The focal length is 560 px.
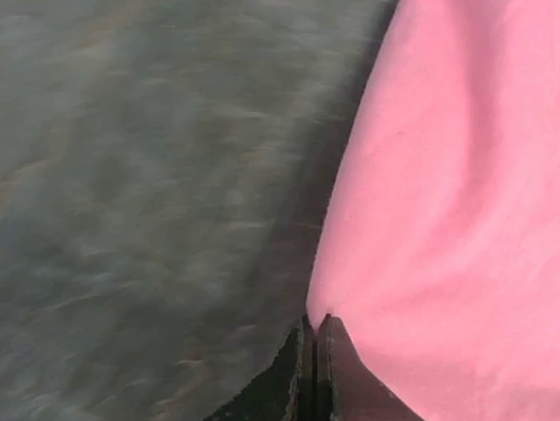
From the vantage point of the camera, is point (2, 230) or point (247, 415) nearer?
point (247, 415)

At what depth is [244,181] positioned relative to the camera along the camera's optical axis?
0.17 metres

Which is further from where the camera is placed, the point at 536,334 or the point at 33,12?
the point at 536,334

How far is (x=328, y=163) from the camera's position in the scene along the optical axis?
17.5 cm

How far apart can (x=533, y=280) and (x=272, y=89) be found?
0.344 feet

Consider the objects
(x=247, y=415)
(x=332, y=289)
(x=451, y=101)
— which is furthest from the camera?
(x=451, y=101)

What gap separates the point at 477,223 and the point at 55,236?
0.12 m

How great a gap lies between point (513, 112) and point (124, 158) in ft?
0.39

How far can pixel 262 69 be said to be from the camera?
17.2 cm

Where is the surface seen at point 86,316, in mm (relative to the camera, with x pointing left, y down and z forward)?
(53, 29, 157)

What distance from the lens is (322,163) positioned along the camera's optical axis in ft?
0.57

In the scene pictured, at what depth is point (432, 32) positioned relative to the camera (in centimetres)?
17.6

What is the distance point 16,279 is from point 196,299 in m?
0.05

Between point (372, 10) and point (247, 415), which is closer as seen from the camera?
point (247, 415)

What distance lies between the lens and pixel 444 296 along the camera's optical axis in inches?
6.66

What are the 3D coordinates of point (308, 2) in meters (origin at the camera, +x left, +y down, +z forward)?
(-0.009, -0.063, 0.176)

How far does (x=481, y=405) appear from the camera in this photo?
173mm

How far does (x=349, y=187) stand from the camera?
0.16 meters

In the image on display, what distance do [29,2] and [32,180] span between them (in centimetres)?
4.7

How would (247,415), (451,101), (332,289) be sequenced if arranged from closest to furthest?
(247,415)
(332,289)
(451,101)

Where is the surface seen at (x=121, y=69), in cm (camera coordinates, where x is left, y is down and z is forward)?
(4.4, -3.9, 16.3)

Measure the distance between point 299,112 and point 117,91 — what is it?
52 millimetres

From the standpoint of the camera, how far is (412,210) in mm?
166
